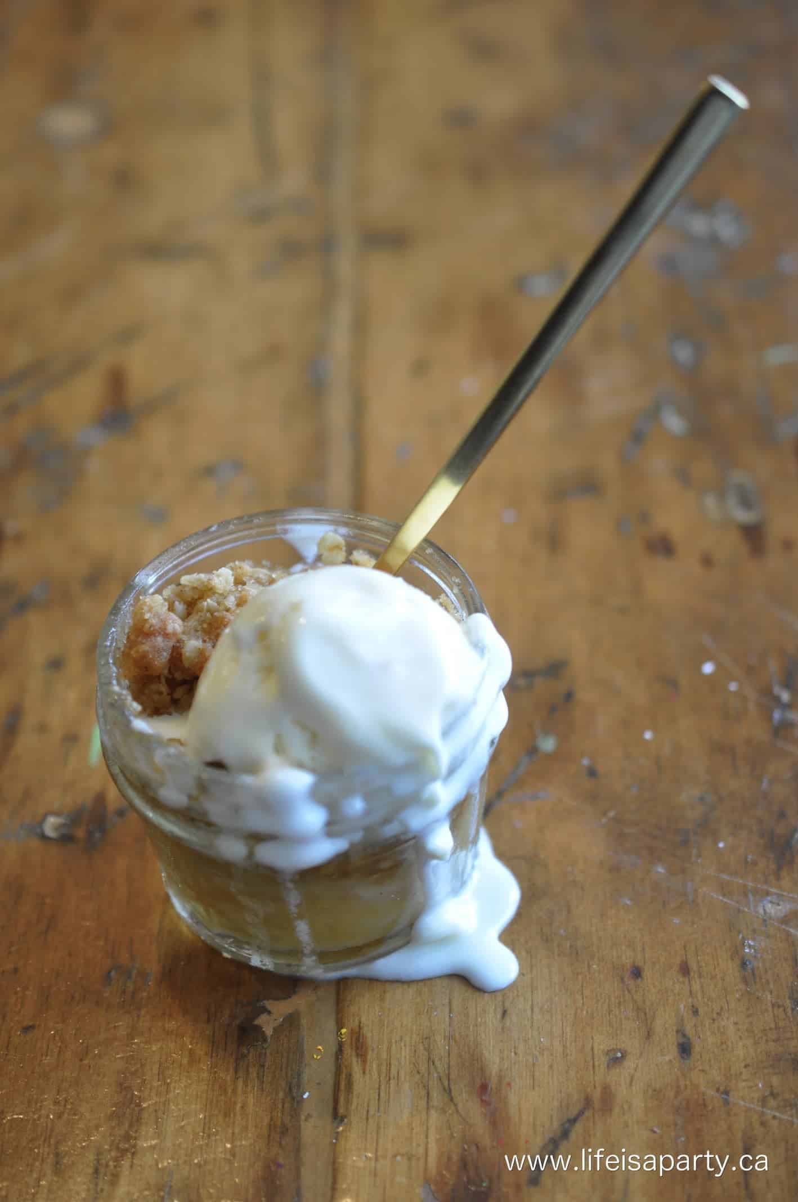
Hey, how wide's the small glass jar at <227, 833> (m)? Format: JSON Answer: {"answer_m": 0.066}
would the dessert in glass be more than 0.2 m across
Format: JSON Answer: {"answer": false}
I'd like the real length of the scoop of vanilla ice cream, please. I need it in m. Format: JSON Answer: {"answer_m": 0.054}
